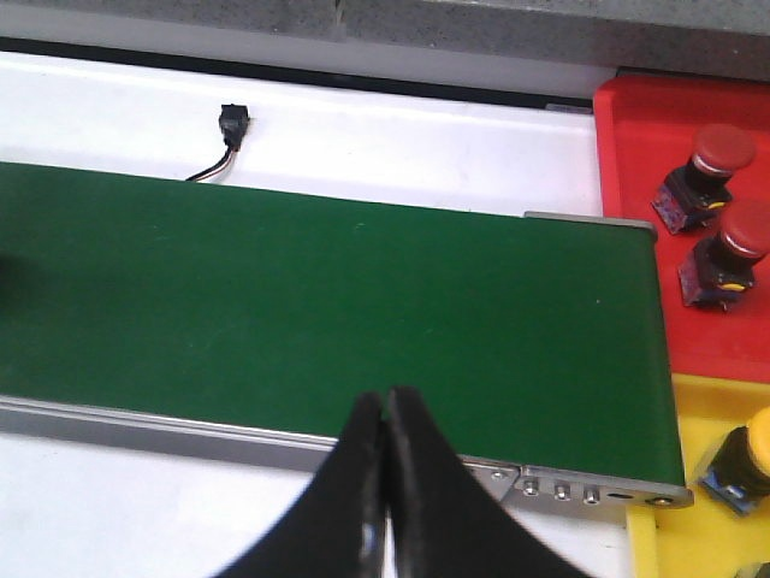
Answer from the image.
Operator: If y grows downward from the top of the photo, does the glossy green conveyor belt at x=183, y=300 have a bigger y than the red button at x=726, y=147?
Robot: yes
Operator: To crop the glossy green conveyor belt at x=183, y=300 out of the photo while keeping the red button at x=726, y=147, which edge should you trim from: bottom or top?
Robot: bottom
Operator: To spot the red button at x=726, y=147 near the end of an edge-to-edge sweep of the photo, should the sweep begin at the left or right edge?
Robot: left
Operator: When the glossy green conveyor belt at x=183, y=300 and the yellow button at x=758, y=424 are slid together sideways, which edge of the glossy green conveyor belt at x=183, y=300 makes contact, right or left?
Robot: right
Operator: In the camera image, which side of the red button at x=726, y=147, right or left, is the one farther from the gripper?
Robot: right
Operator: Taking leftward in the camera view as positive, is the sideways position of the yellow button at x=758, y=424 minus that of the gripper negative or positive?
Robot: negative
